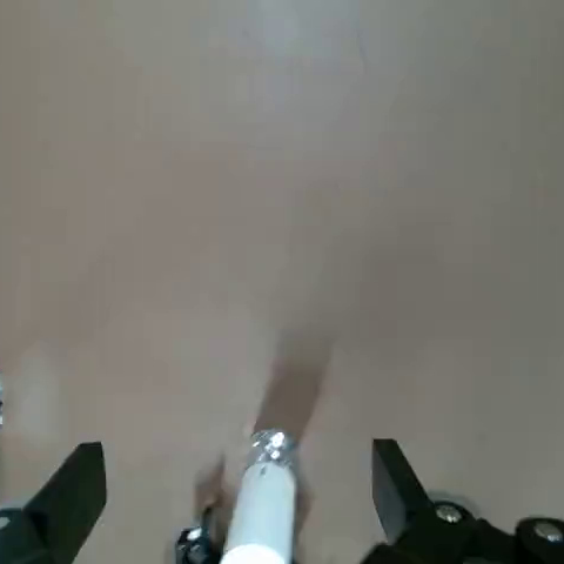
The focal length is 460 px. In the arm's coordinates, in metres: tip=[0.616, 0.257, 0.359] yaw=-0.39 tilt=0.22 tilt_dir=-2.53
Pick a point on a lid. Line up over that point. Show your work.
Lid: at (264, 526)
Spot straight below the gripper: (298, 239)
Offset right in the picture ≈ -0.018 m
Offset up in the picture ≈ -0.237 m
Picture right, in the arm's axes = (cos(yaw), sin(yaw)) = (cos(-0.39), sin(-0.39)) = (0.925, -0.380)
Picture up, in the arm's axes = (-sin(yaw), cos(yaw)) = (0.380, 0.925)
Move = offset right · picture right + offset up · picture up = -0.018 · (0.925, -0.380) + (-0.237) · (0.380, 0.925) = (-0.107, -0.212) m
Target = tip + move = (0.616, 0.257) + (-0.107, -0.212) = (0.509, 0.045) m
Distance to move = √((-0.107)² + (-0.212)²) = 0.237 m
Lined up to begin with (within 0.02 m)? 0.237 ≥ 0.02, so no
